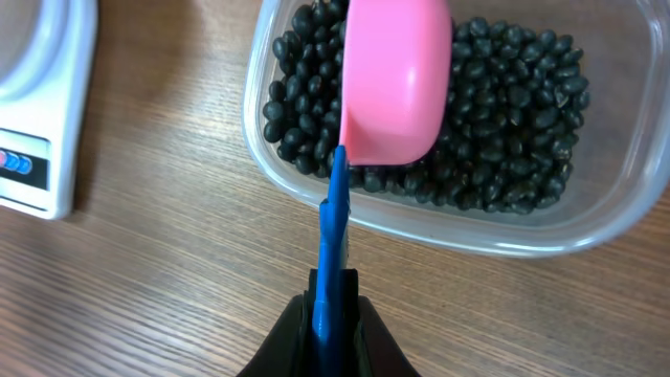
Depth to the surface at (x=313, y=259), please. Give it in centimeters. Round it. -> 22 centimeters
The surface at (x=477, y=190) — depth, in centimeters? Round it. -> 16 centimeters
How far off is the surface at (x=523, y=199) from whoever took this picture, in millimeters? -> 153 millimeters
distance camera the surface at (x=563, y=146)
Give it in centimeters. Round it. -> 15 centimeters
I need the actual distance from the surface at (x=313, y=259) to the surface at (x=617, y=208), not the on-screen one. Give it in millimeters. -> 155 millimeters
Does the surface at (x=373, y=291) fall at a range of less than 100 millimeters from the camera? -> No
